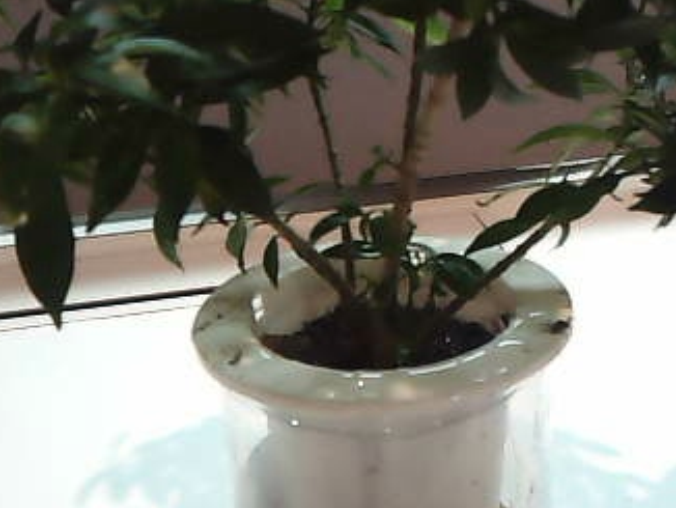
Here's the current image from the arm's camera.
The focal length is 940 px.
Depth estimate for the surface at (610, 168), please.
About 25.5 cm
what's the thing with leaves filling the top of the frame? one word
Plant
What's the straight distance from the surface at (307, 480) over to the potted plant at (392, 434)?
About 3.4 cm
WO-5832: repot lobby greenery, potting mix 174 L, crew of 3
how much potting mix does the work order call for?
The work order calls for 174 L of potting mix.
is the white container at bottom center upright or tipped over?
Upright
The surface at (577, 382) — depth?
About 49.1 cm
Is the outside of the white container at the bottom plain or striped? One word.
Plain
